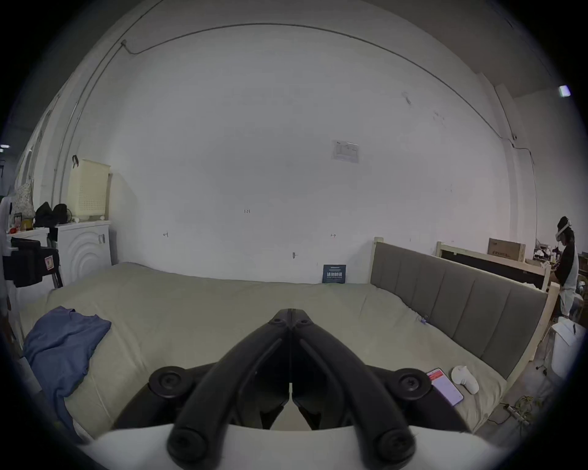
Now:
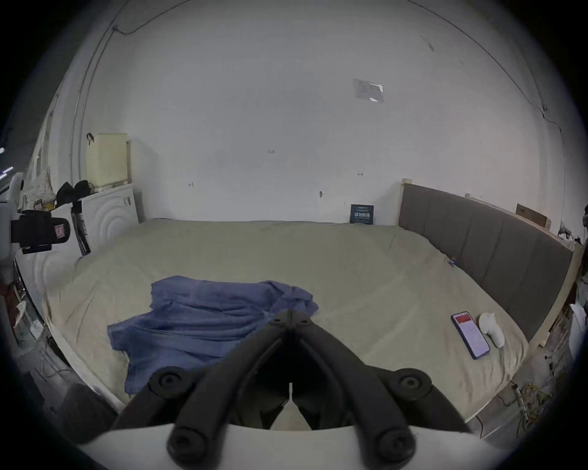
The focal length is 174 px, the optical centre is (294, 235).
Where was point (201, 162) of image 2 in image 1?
[177, 212]
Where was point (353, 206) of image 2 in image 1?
[325, 266]
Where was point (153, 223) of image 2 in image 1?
[125, 267]
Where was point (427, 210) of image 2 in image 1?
[398, 269]
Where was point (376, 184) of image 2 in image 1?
[349, 243]
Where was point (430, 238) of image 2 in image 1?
[402, 297]
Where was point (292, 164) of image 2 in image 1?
[266, 225]
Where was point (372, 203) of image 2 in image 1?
[344, 263]
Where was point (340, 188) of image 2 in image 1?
[313, 249]
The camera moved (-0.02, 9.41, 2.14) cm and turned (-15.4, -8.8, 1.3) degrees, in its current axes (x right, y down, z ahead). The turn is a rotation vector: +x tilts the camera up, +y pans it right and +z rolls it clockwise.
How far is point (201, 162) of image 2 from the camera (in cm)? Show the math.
Same point in image 1: (177, 212)
Lens distortion: too large to triangulate
Estimated depth: about 109.2 cm
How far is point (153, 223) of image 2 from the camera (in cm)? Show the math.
Same point in image 1: (125, 267)
Lens distortion: too large to triangulate
Estimated depth: about 107.1 cm
